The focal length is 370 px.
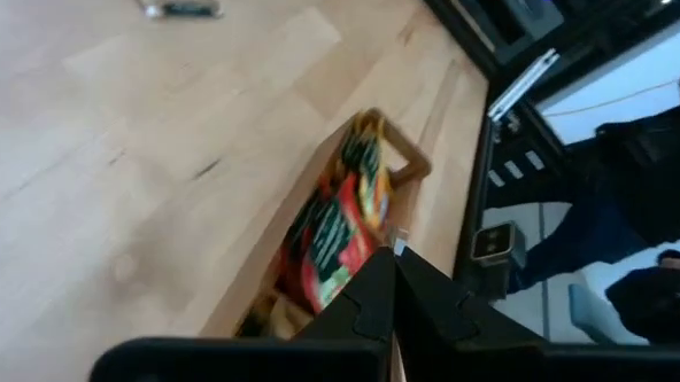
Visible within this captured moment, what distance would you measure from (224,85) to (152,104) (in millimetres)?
60

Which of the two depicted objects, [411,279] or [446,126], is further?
[446,126]

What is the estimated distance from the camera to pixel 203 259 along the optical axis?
213 mm

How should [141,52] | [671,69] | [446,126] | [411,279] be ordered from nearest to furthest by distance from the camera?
[411,279] → [141,52] → [446,126] → [671,69]

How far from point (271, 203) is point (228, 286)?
6.7cm

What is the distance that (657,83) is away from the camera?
2602 mm

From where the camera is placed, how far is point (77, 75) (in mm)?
212

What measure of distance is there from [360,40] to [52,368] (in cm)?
41.0

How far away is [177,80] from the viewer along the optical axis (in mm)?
254

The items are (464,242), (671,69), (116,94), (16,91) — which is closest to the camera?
(16,91)

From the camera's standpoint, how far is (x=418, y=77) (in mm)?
504

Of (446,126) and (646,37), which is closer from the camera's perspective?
(446,126)

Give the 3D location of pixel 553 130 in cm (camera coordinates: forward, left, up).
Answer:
(73.3, -42.5, 12.1)

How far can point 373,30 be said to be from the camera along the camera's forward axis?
478mm

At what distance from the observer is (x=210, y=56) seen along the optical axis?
28.3 cm

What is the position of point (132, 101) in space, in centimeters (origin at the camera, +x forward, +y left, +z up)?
(22.7, 12.6, 5.4)

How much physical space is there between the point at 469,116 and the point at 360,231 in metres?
0.410

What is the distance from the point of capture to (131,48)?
24.1 cm

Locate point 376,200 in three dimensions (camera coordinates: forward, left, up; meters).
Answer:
(0.253, -0.025, -0.006)

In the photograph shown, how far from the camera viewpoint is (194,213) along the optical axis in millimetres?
221

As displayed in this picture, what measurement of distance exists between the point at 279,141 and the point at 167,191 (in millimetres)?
99

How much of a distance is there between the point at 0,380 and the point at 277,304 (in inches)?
4.25

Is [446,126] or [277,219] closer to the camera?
[277,219]
